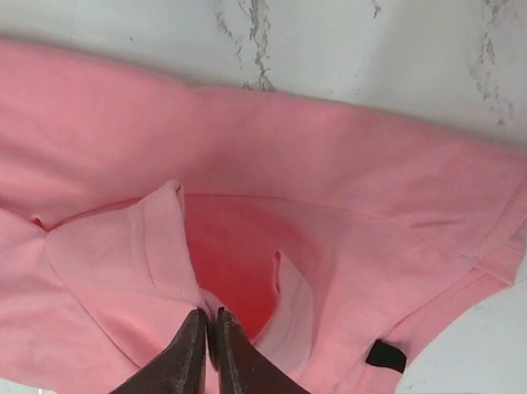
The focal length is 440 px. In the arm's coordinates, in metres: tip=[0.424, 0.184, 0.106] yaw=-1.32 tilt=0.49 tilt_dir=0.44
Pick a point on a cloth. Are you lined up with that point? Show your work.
Cloth: pixel (60, 200)
Going straight down, the gripper lands at: (210, 321)
Offset right in the picture ≈ -0.089 m
Offset up in the picture ≈ 0.019 m
Picture right, in the arm's axes = (cos(yaw), sin(yaw)) = (cos(-1.32), sin(-1.32)) = (0.248, -0.969)
Picture up, in the arm's axes = (-sin(yaw), cos(yaw)) = (0.969, 0.248)
Move = offset right * picture right + offset up * picture up = -0.089 * (0.248, -0.969) + 0.019 * (0.969, 0.248) = (-0.004, 0.091) m
Target = tip + move = (0.424, 0.184) + (-0.004, 0.091) = (0.420, 0.275) m
Length of the move = sqrt((-0.004)^2 + 0.091^2) = 0.091 m
Lined up (within 0.02 m)? 0.091 >= 0.02, so no
